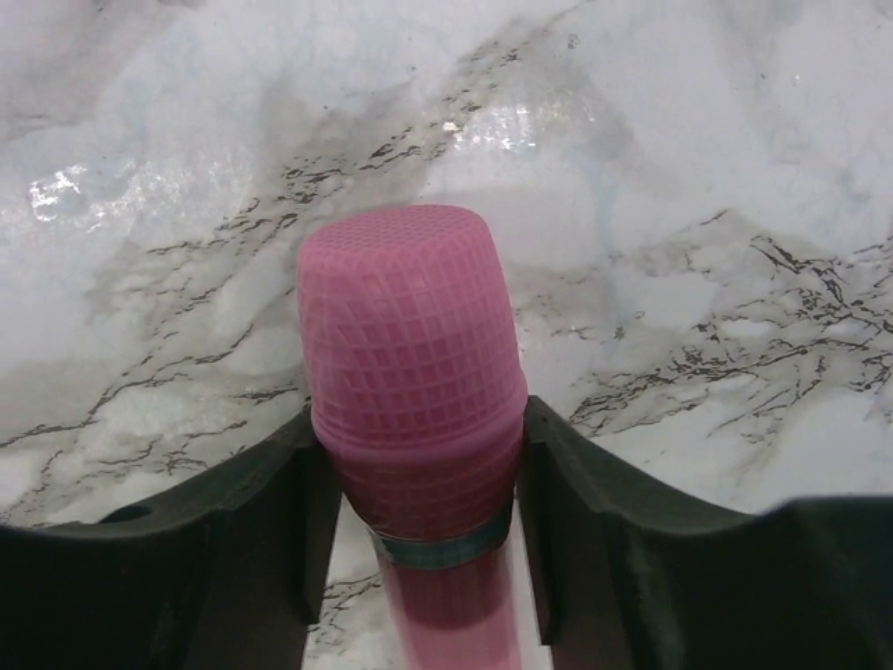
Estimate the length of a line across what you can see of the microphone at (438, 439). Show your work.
Physical span ≈ 4.2 cm
Edge pixels: (328, 453), (522, 430)
Apparent span = √((522 − 328)² + (453 − 430)²) = 195 px
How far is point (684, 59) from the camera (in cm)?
14.3
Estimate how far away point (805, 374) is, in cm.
17.9
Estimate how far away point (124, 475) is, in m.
0.148
